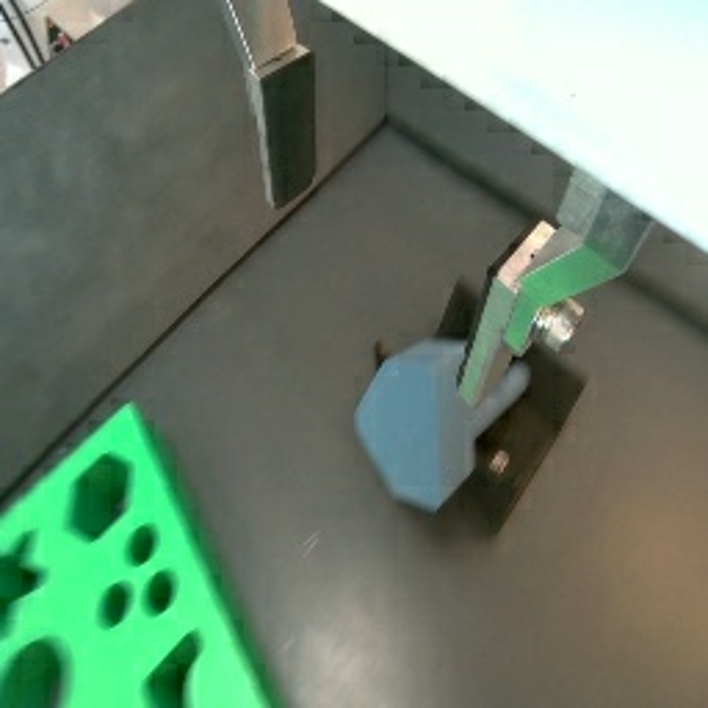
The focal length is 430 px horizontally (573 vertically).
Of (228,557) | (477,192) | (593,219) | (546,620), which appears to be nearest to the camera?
(593,219)

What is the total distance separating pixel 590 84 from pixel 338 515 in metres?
0.312

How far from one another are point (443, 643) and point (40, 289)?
0.414 meters

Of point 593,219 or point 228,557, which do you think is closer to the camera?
point 593,219

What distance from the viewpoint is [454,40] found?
76 mm

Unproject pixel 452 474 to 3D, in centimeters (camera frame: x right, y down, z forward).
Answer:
(6.1, 5.0, 24.8)

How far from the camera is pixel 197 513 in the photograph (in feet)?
1.198

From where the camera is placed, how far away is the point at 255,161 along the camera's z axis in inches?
18.59

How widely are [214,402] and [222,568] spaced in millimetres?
118

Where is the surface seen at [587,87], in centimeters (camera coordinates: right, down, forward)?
(3.7, -3.1, 6.5)

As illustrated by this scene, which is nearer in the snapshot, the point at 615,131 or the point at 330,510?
the point at 615,131

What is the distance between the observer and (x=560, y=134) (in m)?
0.070

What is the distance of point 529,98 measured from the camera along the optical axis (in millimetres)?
71

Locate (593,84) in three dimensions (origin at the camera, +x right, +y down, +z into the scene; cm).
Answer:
(3.7, -3.1, 6.4)

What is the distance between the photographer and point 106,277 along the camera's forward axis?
42.0 cm

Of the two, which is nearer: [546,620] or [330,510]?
[546,620]

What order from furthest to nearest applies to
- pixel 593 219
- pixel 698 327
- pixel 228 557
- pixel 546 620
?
pixel 698 327 → pixel 228 557 → pixel 546 620 → pixel 593 219

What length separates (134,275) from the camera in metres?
0.430

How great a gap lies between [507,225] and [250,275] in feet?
0.901

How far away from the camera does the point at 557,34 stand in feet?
0.220

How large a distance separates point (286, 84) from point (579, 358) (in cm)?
32.7

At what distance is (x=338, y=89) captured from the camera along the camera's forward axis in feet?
1.662

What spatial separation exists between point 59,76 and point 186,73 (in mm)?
112
